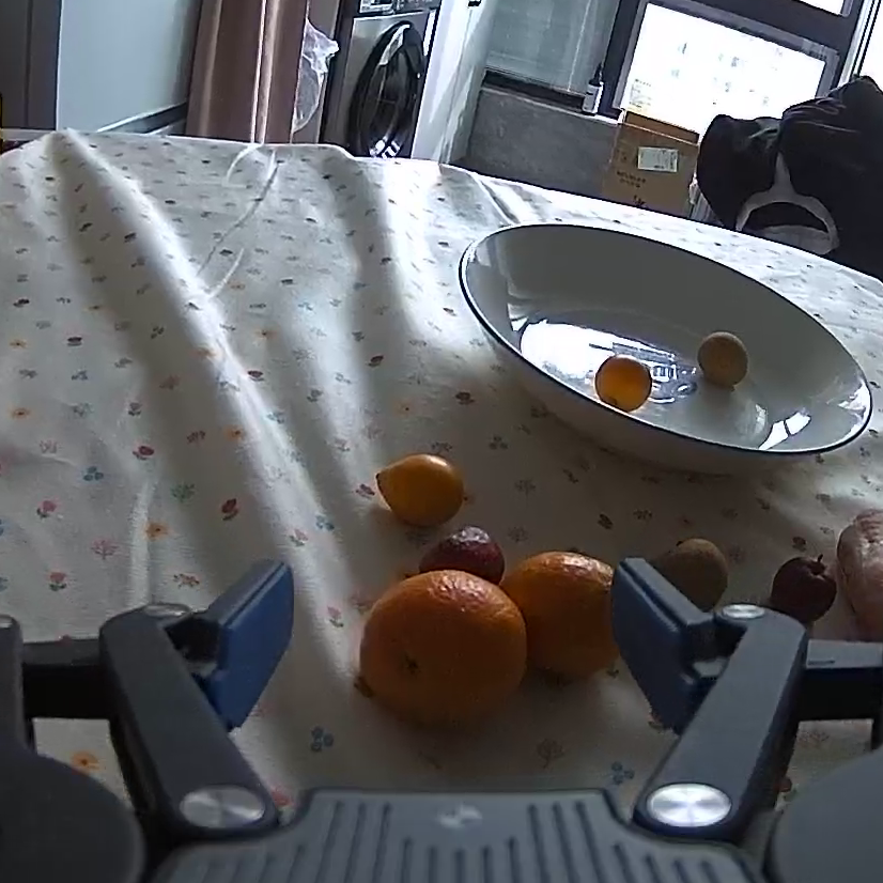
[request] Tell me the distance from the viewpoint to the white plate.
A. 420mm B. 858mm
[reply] A.
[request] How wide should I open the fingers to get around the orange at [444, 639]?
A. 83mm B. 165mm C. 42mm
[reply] C.
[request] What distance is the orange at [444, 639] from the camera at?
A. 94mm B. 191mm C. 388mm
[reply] B.
